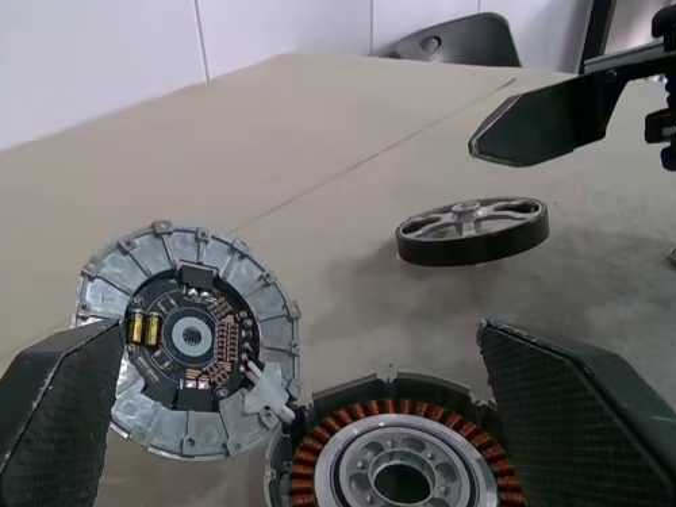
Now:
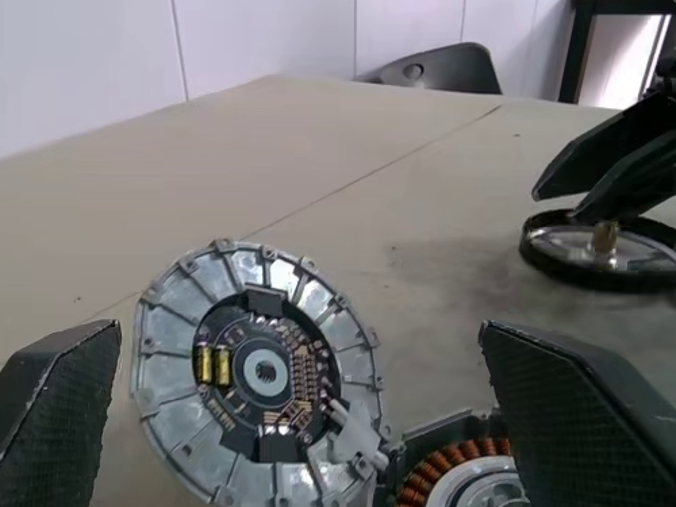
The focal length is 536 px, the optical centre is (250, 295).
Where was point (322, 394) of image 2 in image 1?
[243, 356]
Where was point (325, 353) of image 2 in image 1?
[249, 322]
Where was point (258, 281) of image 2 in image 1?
[192, 259]
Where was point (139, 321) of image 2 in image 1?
[80, 290]
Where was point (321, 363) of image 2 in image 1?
[245, 330]
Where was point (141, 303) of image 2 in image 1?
[82, 275]
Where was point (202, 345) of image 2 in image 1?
[135, 311]
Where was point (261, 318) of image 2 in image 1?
[193, 290]
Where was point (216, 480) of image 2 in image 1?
[134, 421]
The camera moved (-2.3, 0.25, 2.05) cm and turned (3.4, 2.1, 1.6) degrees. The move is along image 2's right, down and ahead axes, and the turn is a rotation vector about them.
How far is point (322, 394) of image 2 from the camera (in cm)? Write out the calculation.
In image 1: (243, 356)
Lens distortion: small
Without the rotation = (243, 356) rotated by (-3.4, -2.1, -1.6) degrees = (225, 389)
Disparity in x = 225 − 322 = -97 px
Pixels from centre = 225 − 250 = -25 px
Depth = (focal length × move right − pixels from centre × move ahead) ÷ disparity = (536 × (-2.3) − (-25) × 2.05) ÷ (-97) = (-1232.8 − (-51.25)) ÷ (-97) = -1181.55 ÷ (-97) = 12.2 cm
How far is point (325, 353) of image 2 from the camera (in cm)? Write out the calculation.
In image 1: (249, 322)
Lens distortion: small
Without the rotation = (249, 322) rotated by (-3.4, -2.1, -1.6) degrees = (230, 354)
Disparity in x = 230 − 325 = -95 px
Pixels from centre = 230 − 250 = -20 px
Depth = (focal length × move right − pixels from centre × move ahead) ÷ disparity = (536 × (-2.3) − (-20) × 2.05) ÷ (-95) = (-1232.8 − (-41)) ÷ (-95) = -1191.8 ÷ (-95) = 12.5 cm
